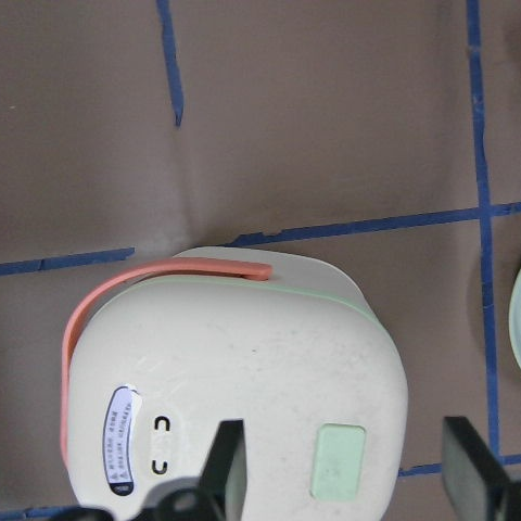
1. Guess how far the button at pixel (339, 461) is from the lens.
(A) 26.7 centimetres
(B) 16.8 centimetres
(A) 26.7 centimetres
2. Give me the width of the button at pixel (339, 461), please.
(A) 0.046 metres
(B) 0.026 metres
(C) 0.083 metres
(B) 0.026 metres
